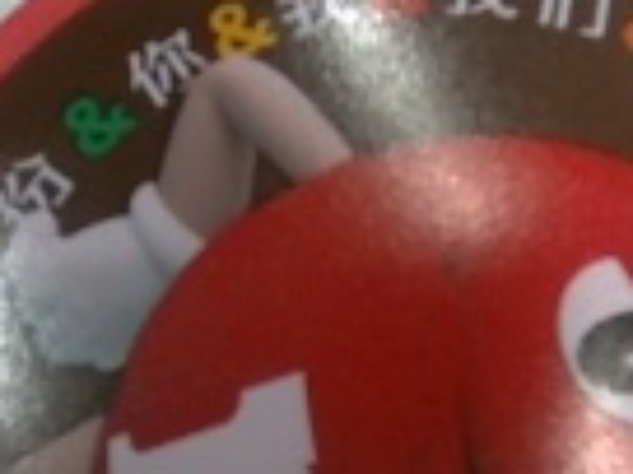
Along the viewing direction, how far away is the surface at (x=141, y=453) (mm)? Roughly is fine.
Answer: 62
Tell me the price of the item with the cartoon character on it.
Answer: I can't tell its price from this photo.
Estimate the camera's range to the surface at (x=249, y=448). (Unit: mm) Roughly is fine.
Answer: 62
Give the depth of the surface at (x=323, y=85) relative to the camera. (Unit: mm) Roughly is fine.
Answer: 67
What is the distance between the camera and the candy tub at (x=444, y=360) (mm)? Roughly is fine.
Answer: 63
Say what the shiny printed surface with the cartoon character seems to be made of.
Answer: glossy plastic or coated film
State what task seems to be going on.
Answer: approaching or handling a candy package
